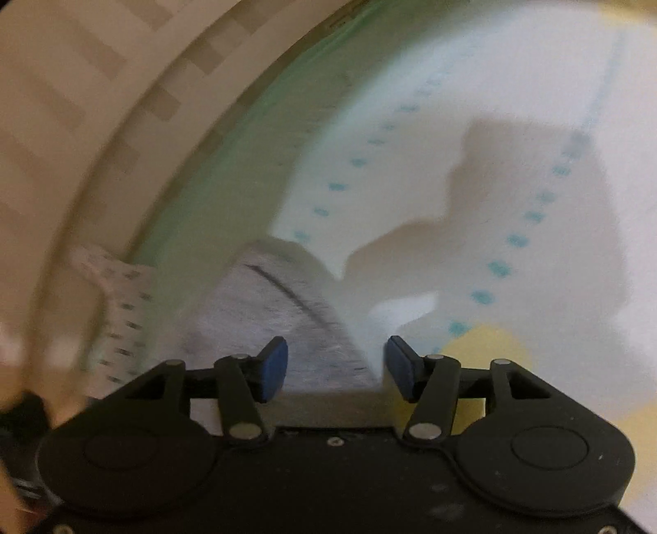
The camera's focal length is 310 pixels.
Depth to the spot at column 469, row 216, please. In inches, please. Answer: Its depth is about 6.2 in.
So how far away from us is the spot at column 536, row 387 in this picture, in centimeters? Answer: It's roughly 6.7 cm from the lens.
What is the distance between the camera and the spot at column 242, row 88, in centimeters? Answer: Around 48.2 cm.
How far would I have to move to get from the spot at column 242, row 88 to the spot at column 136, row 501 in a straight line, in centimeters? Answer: Close to 60.5 cm.
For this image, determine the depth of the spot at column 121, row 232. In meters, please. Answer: About 0.505 m from the camera.
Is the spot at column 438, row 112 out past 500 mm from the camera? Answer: No
